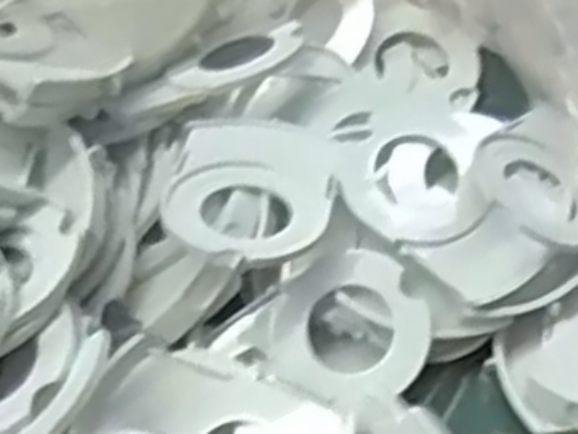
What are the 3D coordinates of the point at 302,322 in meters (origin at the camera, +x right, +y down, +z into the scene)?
(0.005, 0.035, 0.365)

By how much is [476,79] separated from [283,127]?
3.35 inches

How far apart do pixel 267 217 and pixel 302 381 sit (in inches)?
2.20

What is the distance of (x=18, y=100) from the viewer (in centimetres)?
35.5

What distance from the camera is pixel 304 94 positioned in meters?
0.415

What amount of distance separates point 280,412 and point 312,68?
146 mm

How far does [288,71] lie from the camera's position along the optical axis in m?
0.424

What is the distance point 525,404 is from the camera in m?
0.345

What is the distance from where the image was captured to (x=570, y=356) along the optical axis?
352 mm

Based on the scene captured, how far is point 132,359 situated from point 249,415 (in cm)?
4.3

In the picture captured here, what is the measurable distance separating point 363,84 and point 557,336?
128 mm

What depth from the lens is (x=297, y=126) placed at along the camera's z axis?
400 mm

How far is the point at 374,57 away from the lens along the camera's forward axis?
1.428ft

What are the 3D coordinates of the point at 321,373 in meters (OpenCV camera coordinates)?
(0.011, 0.052, 0.356)

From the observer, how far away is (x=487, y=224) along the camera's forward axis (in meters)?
0.363

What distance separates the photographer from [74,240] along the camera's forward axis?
1.148ft

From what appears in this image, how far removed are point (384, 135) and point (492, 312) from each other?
74mm

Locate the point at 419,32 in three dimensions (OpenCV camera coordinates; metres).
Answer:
(0.053, -0.074, 0.440)
